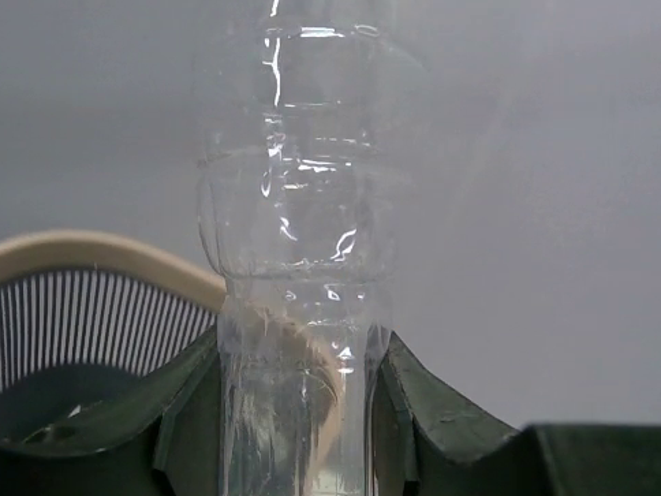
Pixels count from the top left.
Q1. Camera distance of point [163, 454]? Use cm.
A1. 8.0 centimeters.

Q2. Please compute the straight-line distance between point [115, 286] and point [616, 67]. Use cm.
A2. 43.1 centimeters.

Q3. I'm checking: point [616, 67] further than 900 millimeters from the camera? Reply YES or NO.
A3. NO.

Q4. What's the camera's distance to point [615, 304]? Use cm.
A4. 47.6 centimeters.

